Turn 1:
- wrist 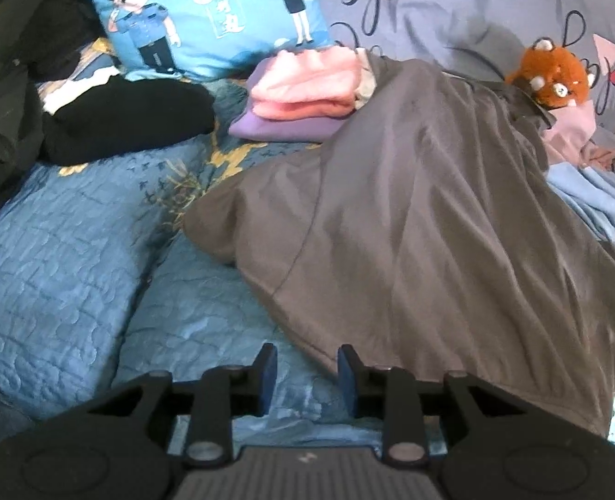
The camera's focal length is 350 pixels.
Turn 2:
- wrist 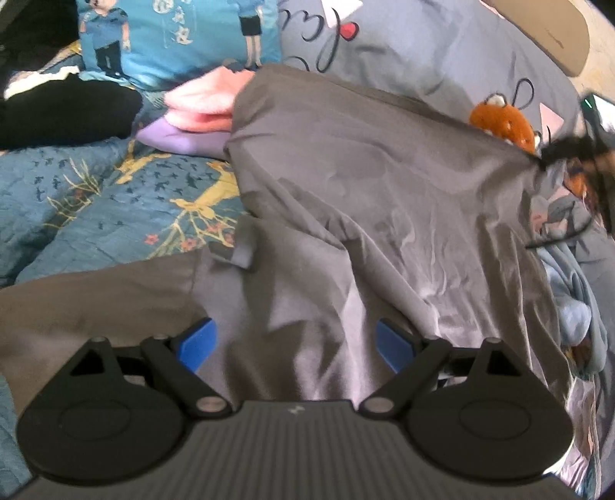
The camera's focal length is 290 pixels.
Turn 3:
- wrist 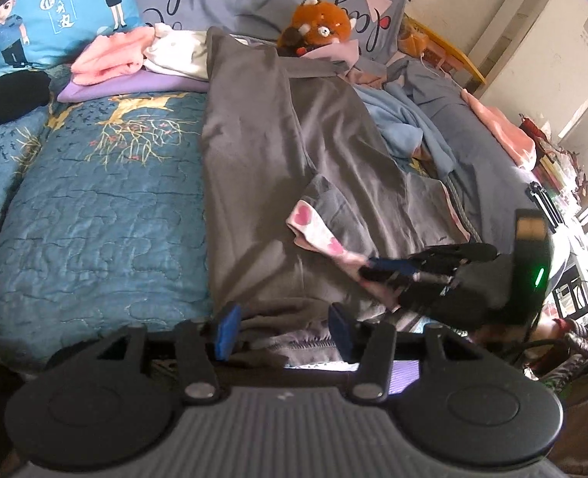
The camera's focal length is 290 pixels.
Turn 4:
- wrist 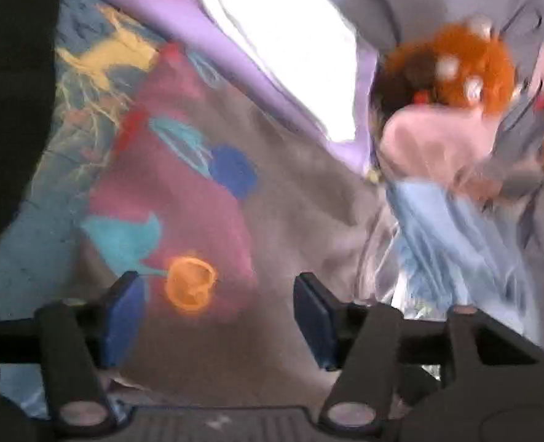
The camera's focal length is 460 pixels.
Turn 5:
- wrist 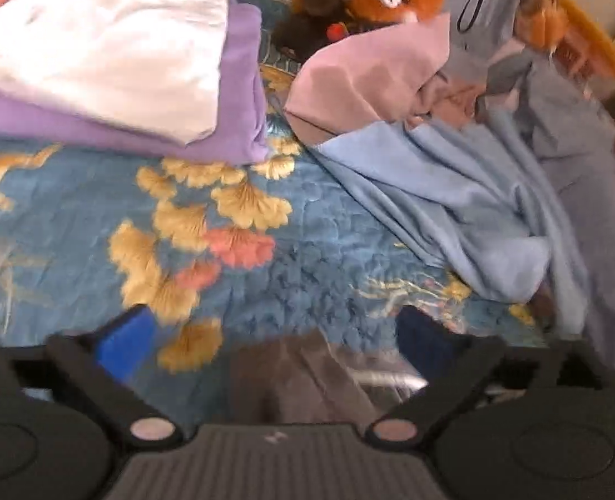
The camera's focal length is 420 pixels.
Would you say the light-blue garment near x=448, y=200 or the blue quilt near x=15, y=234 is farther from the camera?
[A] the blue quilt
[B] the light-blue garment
[B]
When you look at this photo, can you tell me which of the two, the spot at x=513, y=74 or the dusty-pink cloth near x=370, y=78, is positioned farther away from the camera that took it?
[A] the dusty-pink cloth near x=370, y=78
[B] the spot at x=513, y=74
[B]
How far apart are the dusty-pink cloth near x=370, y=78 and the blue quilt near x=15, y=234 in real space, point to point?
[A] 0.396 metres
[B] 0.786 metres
[A]
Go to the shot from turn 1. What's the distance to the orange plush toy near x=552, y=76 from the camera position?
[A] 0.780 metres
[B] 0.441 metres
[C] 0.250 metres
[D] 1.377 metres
[B]
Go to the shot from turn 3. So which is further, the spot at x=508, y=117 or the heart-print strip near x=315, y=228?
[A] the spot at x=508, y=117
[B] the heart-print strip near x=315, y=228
[A]
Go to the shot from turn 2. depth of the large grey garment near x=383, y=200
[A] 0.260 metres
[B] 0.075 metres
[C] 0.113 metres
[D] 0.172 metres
[A]
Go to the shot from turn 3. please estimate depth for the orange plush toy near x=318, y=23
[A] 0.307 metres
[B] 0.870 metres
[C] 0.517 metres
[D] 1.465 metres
[C]
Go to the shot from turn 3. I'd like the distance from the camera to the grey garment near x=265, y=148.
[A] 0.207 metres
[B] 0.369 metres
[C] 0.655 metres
[B]
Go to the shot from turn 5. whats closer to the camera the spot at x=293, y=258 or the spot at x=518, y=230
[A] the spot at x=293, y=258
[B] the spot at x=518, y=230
[A]
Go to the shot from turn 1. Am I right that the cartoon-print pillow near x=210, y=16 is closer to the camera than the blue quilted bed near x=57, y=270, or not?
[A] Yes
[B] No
[B]
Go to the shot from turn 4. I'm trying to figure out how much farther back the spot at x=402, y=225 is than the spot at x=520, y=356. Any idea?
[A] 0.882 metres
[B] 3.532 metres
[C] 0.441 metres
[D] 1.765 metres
[C]
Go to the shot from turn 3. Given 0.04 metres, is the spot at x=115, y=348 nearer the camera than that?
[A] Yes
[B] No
[B]
